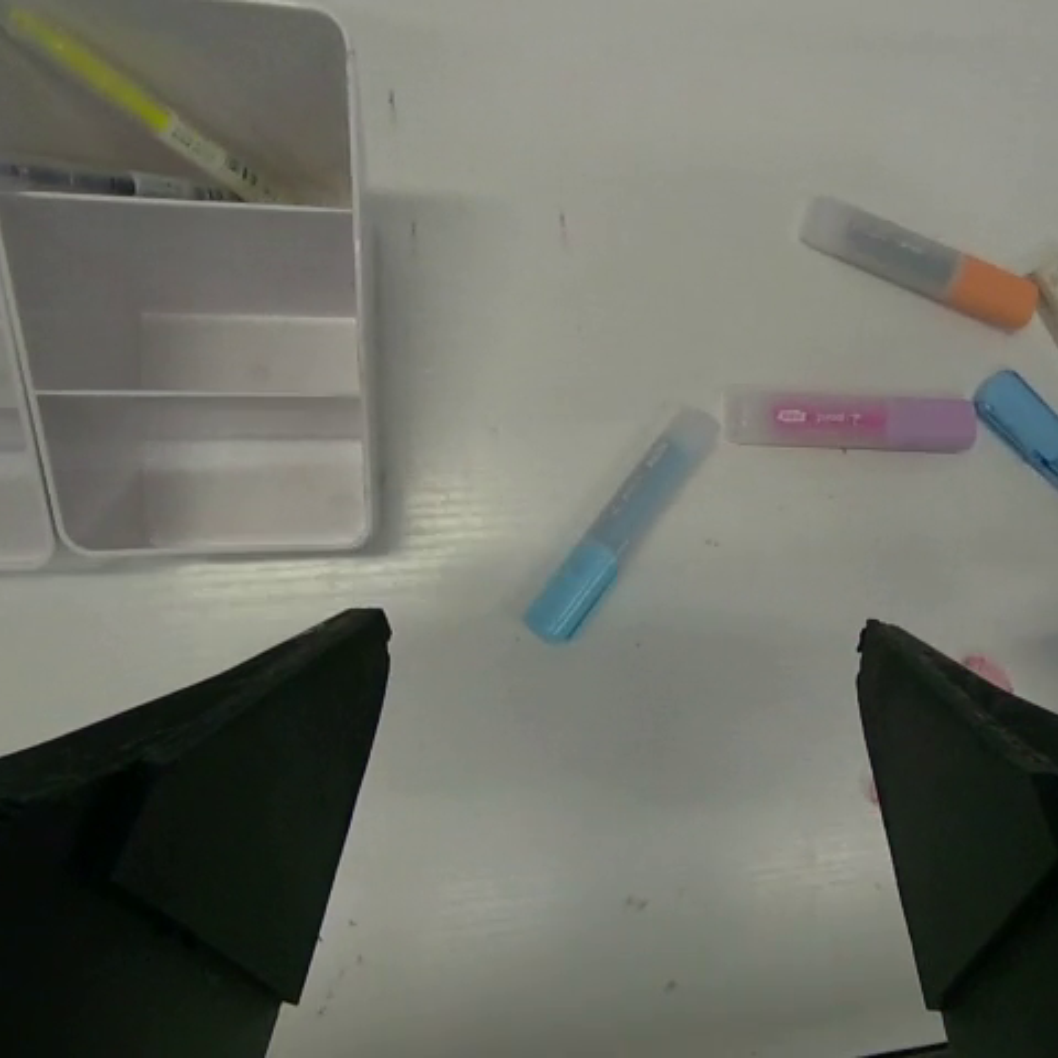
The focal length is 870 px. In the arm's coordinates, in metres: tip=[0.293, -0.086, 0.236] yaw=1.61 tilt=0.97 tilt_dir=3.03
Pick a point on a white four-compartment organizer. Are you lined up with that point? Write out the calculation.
White four-compartment organizer: at (159, 358)
Where the gripper would land, going straight down: (522, 612)
Error right in the picture ~ -0.145 m
Error up in the picture ~ 0.099 m
Picture right, in the arm's axes = (cos(yaw), sin(yaw)) = (cos(1.61), sin(1.61)) = (-0.039, 0.999)
Picture up, in the arm's axes = (-sin(yaw), cos(yaw)) = (-0.999, -0.039)
Move = error right * picture right + error up * picture up = -0.145 * (-0.039, 0.999) + 0.099 * (-0.999, -0.039) = (-0.093, -0.149) m
New position = tip + move = (0.293, -0.086) + (-0.093, -0.149) = (0.200, -0.235) m
Distance to move = sqrt((-0.093)**2 + (-0.149)**2) = 0.176 m
Lined up (within 0.02 m)? 0.176 >= 0.02, so no
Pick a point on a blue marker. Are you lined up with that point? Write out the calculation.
Blue marker: at (580, 583)
Where the gripper would land, going straight down: (522, 612)
Error right in the picture ~ 0.023 m
Error up in the picture ~ 0.013 m
Picture right, in the arm's axes = (cos(yaw), sin(yaw)) = (cos(1.61), sin(1.61)) = (-0.039, 0.999)
Picture up, in the arm's axes = (-sin(yaw), cos(yaw)) = (-0.999, -0.039)
Move = error right * picture right + error up * picture up = 0.023 * (-0.039, 0.999) + 0.013 * (-0.999, -0.039) = (-0.014, 0.022) m
New position = tip + move = (0.293, -0.086) + (-0.014, 0.022) = (0.279, -0.064) m
Distance to move = sqrt((-0.014)**2 + 0.022**2) = 0.026 m
Lined up (within 0.02 m)? 0.026 >= 0.02, so no
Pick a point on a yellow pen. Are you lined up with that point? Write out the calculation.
Yellow pen: at (51, 42)
Where the gripper would land, going straight down: (522, 612)
Error right in the picture ~ -0.138 m
Error up in the picture ~ 0.153 m
Picture right, in the arm's axes = (cos(yaw), sin(yaw)) = (cos(1.61), sin(1.61)) = (-0.039, 0.999)
Picture up, in the arm's axes = (-sin(yaw), cos(yaw)) = (-0.999, -0.039)
Move = error right * picture right + error up * picture up = -0.138 * (-0.039, 0.999) + 0.153 * (-0.999, -0.039) = (-0.147, -0.144) m
New position = tip + move = (0.293, -0.086) + (-0.147, -0.144) = (0.146, -0.230) m
Distance to move = sqrt((-0.147)**2 + (-0.144)**2) = 0.206 m
Lined up (within 0.02 m)? 0.206 >= 0.02, so no
